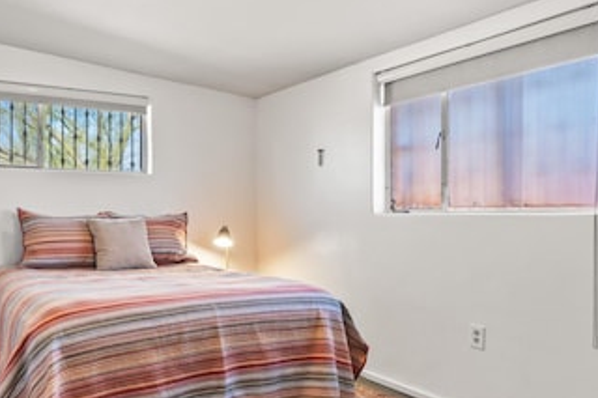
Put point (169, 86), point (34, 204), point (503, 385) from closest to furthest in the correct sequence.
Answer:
point (503, 385) → point (34, 204) → point (169, 86)

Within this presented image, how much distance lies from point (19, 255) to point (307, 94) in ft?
8.15

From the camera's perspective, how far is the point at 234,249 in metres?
4.62

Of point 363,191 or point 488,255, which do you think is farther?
point 363,191

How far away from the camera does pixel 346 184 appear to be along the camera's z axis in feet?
12.5

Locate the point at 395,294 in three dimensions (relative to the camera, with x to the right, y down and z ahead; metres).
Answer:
(0.56, 0.60, 3.49)

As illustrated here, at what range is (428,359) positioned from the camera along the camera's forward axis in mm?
3276

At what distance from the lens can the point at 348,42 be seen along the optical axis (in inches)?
134

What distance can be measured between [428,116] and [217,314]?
6.28ft

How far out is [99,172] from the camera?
154 inches

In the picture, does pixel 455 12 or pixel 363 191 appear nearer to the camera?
pixel 455 12

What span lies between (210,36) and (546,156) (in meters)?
1.99

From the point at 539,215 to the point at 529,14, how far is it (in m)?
0.98

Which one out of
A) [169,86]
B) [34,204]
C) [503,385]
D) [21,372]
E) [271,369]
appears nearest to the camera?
[21,372]

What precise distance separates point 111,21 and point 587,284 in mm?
2830

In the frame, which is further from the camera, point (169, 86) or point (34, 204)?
point (169, 86)

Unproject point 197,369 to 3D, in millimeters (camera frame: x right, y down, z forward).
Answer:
(-437, 718, 2180)

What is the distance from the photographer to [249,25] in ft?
10.4

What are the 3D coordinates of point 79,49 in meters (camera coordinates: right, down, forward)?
(-1.58, -1.08, 3.59)

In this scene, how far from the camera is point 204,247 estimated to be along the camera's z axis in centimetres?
448

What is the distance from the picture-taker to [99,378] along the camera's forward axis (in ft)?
6.21

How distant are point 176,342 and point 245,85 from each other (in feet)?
9.01

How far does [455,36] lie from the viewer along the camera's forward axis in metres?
3.22
